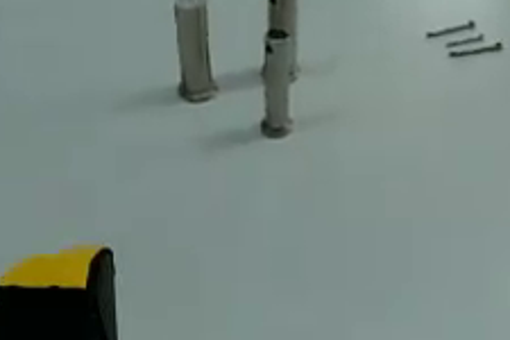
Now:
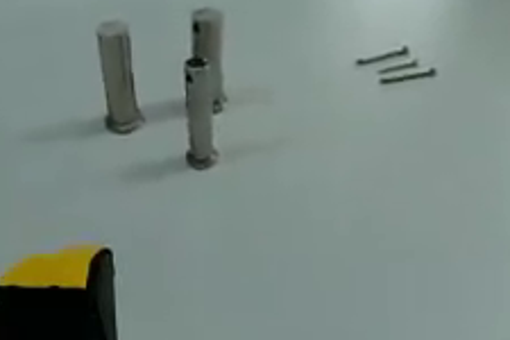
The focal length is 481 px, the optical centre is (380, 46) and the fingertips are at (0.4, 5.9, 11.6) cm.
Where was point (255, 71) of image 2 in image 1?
[327, 42]
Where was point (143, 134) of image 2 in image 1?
[218, 104]
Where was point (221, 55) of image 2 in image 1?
[296, 26]
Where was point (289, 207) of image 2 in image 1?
[362, 176]
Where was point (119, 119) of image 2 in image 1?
[193, 88]
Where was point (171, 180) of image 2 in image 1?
[244, 149]
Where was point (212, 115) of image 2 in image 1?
[288, 86]
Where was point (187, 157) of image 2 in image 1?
[261, 126]
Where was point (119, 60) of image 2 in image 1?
[195, 31]
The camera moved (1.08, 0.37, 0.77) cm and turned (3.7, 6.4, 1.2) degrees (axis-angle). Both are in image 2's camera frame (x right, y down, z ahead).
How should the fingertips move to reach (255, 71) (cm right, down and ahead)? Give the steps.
Match in image 1: (327, 42)
Lens distortion: too large to triangulate
Depth: about 34.4 cm
Right of the camera: about -9.2 cm
Down from the camera: about 1.8 cm
From the fingertips = (right, down, depth) - fingertips = (-9.2, 1.8, 34.4) - (0.4, 5.9, 11.6) = (-9.6, -4.1, 22.8) cm
Between the fingers? no
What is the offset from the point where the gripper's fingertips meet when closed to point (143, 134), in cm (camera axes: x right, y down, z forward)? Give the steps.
Match in image 1: (218, 104)
Lens distortion: too large to triangulate
Depth: about 25.9 cm
Right of the camera: about -14.1 cm
Down from the camera: about 5.3 cm
From the fingertips = (right, down, depth) - fingertips = (-14.1, 5.3, 25.9) - (0.4, 5.9, 11.6) = (-14.5, -0.6, 14.3) cm
Between the fingers? no
